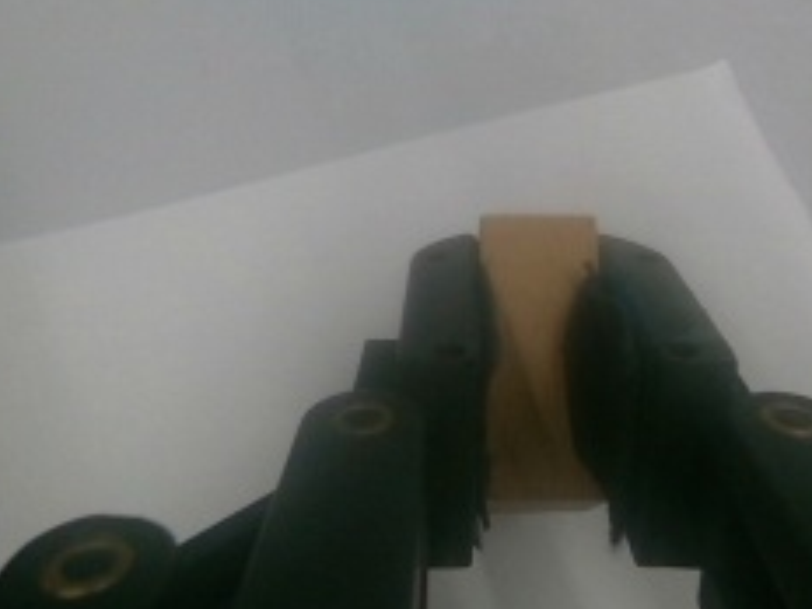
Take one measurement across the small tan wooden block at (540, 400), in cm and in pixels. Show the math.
Actual size ≈ 3.8 cm
Edge pixels: (538, 218), (542, 508)
Size in the image = √((542 - 538)² + (508 - 218)²) = 290 px
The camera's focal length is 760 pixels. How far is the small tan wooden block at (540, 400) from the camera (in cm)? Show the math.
Depth = focal length × actual size / size in the image = 760 × 3.8 / 290 = 10.0 cm
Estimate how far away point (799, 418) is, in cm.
7.3
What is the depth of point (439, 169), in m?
0.14
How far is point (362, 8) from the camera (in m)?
0.16
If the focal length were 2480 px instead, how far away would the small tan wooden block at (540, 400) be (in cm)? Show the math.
Depth = focal length × actual size / size in the image = 2480 × 3.8 / 290 = 32.5 cm
